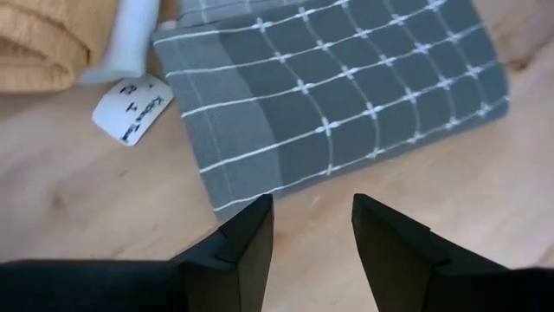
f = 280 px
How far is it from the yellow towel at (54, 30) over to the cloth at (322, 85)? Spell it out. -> Fifteen centimetres
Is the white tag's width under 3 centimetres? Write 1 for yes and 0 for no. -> 0
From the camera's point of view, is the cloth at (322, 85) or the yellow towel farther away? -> The cloth
